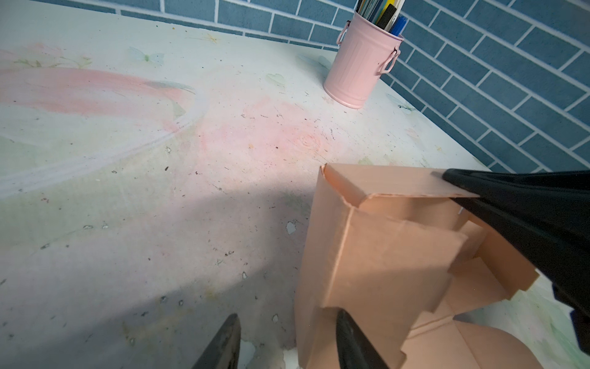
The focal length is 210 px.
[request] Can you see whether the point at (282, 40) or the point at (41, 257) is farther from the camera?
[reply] point at (282, 40)
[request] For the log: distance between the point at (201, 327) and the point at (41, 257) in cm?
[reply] 10.5
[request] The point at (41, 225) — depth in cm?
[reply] 13.6
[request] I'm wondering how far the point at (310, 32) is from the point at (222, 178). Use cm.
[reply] 53.1
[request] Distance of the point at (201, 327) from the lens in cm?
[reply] 13.1
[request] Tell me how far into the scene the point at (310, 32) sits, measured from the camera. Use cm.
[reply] 54.2
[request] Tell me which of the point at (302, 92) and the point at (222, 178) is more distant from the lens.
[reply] point at (302, 92)
